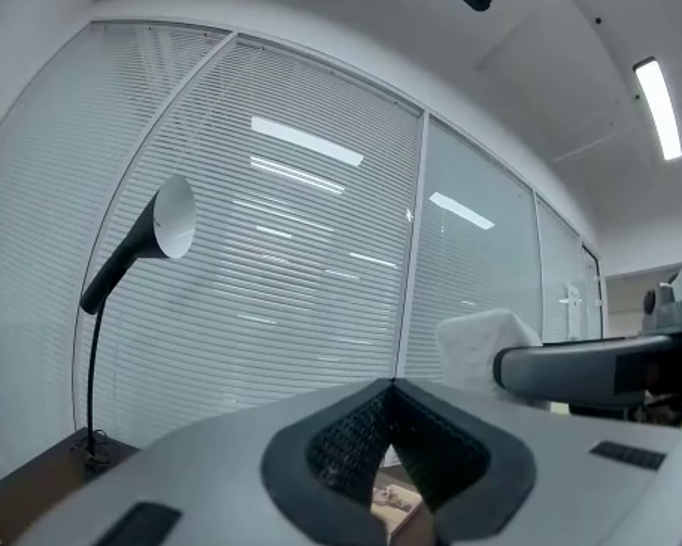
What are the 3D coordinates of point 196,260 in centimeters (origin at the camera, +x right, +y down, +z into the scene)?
(-41.9, -3.6, 62.4)

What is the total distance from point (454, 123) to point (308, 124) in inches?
32.87

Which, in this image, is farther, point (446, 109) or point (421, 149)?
point (446, 109)

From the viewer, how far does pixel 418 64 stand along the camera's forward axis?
107.2 centimetres

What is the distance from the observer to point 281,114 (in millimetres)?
766

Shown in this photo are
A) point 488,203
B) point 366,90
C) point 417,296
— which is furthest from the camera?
point 488,203

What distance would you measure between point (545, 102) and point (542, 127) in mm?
326

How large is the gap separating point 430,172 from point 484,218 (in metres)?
0.38

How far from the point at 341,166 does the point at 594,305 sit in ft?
9.68

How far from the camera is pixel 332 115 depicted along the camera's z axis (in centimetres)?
83.0

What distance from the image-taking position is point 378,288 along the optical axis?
0.77m

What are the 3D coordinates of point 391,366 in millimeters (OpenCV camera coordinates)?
(166, 324, 728)

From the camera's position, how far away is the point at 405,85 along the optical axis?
3.228 feet

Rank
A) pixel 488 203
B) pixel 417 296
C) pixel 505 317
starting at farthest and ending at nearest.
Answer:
pixel 488 203 → pixel 417 296 → pixel 505 317

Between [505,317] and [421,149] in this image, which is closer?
[505,317]

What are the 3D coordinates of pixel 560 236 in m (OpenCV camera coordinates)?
(1.786, -0.319, 1.306)

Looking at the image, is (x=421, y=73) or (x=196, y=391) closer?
(x=196, y=391)

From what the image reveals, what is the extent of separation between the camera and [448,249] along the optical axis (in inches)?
34.57

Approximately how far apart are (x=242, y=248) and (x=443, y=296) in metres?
0.74

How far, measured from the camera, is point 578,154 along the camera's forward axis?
1.46 m

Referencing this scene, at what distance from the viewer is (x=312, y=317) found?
2.275 ft

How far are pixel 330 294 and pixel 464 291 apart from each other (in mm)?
581

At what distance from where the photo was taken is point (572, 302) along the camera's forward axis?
123.3cm
